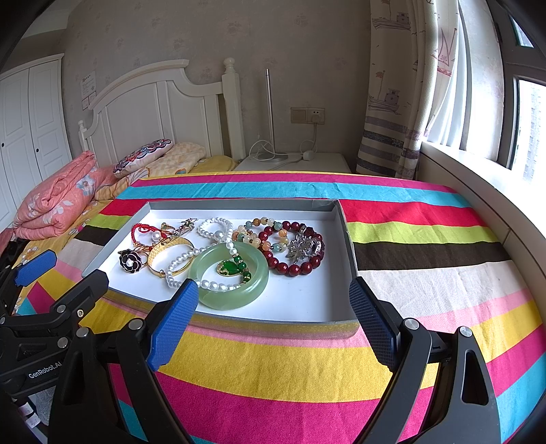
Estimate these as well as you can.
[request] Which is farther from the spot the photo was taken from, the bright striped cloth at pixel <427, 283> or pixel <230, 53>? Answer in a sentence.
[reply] Measured from the camera, the farther of the bright striped cloth at pixel <427, 283> and pixel <230, 53> is pixel <230, 53>.
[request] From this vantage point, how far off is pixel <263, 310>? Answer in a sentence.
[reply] The range from the camera to pixel <263, 310> is 171 millimetres.
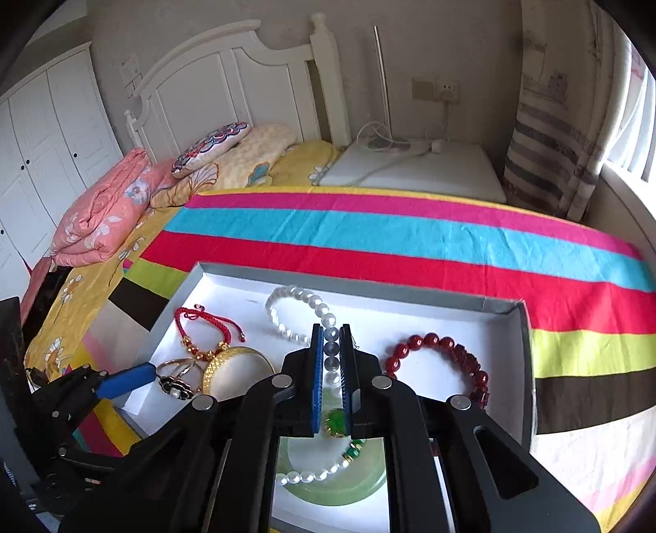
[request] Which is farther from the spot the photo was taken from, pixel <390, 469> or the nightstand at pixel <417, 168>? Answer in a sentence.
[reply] Measured from the camera, the farther of pixel <390, 469> and the nightstand at pixel <417, 168> is the nightstand at pixel <417, 168>.
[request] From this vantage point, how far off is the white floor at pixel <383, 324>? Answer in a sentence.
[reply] The range from the camera to the white floor at pixel <383, 324> is 186 millimetres.
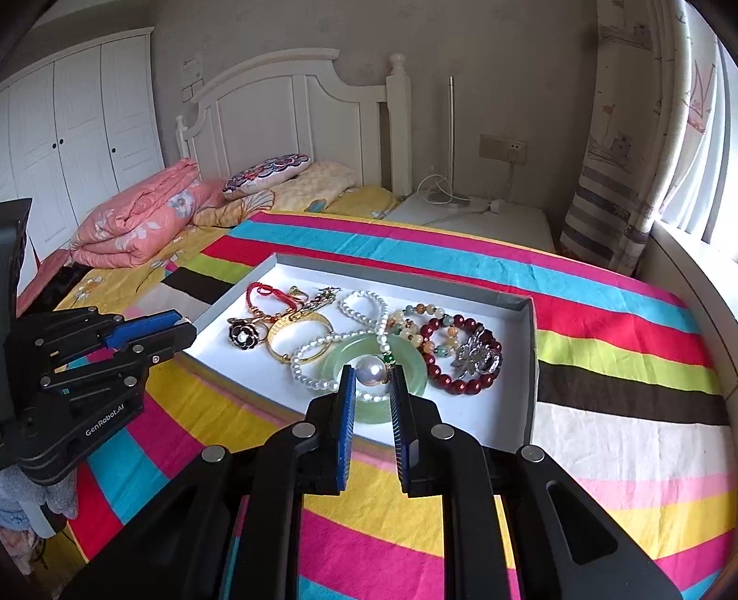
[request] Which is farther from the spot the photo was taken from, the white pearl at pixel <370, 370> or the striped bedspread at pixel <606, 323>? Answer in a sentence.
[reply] Measured from the camera, the farther of the white pearl at pixel <370, 370> and the striped bedspread at pixel <606, 323> is the striped bedspread.
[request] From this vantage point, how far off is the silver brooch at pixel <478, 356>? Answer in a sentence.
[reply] The range from the camera to the silver brooch at pixel <478, 356> is 216 millimetres.
